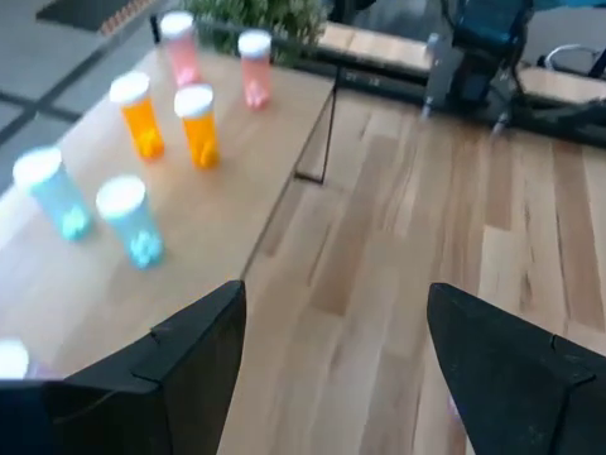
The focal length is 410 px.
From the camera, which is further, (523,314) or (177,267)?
(523,314)

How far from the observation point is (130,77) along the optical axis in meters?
0.304

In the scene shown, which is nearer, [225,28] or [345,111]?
[225,28]

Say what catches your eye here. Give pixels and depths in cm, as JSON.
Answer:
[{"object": "shelf", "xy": [53, 297], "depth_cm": 26.2}]

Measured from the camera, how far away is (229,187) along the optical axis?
1.061 ft

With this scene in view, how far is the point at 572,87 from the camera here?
661 millimetres

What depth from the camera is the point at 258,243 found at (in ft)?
0.983

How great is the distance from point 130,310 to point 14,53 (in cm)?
251.6

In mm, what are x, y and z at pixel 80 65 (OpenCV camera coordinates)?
(-1135, -827, 2088)

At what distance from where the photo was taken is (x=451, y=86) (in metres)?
0.619

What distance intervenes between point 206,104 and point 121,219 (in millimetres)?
107

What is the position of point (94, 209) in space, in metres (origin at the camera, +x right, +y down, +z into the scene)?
(-0.155, -0.014, 0.305)

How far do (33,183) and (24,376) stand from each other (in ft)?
0.394

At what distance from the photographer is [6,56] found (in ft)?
6.919

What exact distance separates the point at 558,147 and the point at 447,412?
440 millimetres

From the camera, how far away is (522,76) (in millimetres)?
677

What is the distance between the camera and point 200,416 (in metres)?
0.071

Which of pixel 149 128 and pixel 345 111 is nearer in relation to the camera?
pixel 149 128
